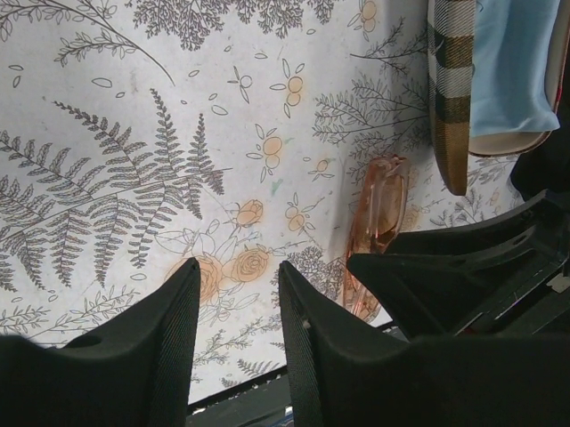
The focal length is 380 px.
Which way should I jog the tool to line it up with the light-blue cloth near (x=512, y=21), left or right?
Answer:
Right.
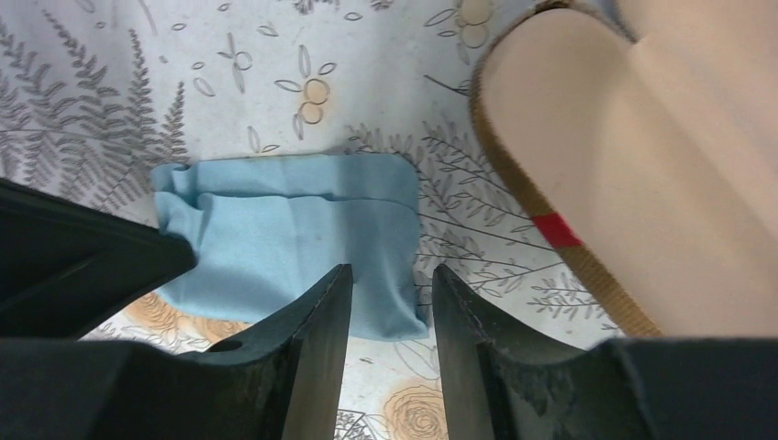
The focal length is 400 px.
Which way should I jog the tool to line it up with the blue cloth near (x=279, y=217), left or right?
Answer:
Left.
